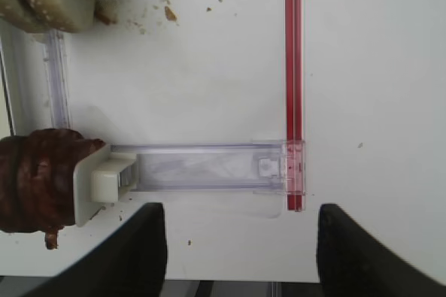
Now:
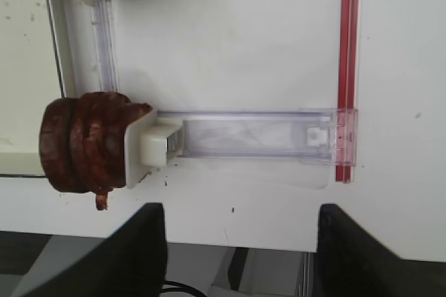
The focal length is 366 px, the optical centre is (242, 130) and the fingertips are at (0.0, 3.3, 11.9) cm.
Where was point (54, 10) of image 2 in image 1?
[4, 47]
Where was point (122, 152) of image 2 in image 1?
[71, 189]
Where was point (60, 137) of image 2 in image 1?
[6, 176]
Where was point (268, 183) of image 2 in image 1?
[223, 214]
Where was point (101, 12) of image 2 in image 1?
[53, 49]
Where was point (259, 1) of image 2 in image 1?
[209, 39]
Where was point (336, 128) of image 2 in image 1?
[286, 159]
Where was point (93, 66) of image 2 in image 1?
[45, 102]
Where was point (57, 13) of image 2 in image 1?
[7, 49]
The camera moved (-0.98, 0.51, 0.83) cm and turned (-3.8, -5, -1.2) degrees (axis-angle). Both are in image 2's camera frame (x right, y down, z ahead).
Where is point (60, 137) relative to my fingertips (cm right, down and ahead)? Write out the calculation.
In image 1: (6, 176)
Lens distortion: small, but the parallax is too slight for a reliable depth
Depth ~ 20.6 cm
Right of the camera = (x - centre x) * depth / focal length = (60 - 242) * 20.6 / 366 = -10.2 cm
Down from the camera = (y - centre y) * depth / focal length = (137 - 130) * 20.6 / 366 = 0.4 cm
From the fingertips = (right, down, depth) - fingertips = (-10.2, 0.4, 20.6) - (0.0, 3.3, 11.9) = (-10.2, -2.9, 8.7) cm
Between the fingers? no
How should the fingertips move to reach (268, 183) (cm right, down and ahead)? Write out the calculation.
In image 1: (223, 214)
Lens distortion: small
With the camera's turn undone = (223, 214) rotated by (3.8, 5, 1.2) degrees = (254, 189)
Disparity in x = 254 - 268 = -14 px
Pixels from centre = 254 - 242 = 12 px
Depth = (focal length * move right - pixels from centre * move ahead) / disparity = (366 * (-0.98) - 12 * 0.83) / (-14) = (-358.68 - 9.96) / (-14) = -368.64 / (-14) = 26.3 cm
Right of the camera = (x - centre x) * depth / focal length = (268 - 242) * 26.3 / 366 = 1.9 cm
Down from the camera = (y - centre y) * depth / focal length = (183 - 130) * 26.3 / 366 = 3.8 cm
From the fingertips = (right, down, depth) - fingertips = (1.9, 3.8, 26.3) - (0.0, 3.3, 11.9) = (1.9, 0.5, 14.4) cm
Between the fingers? no
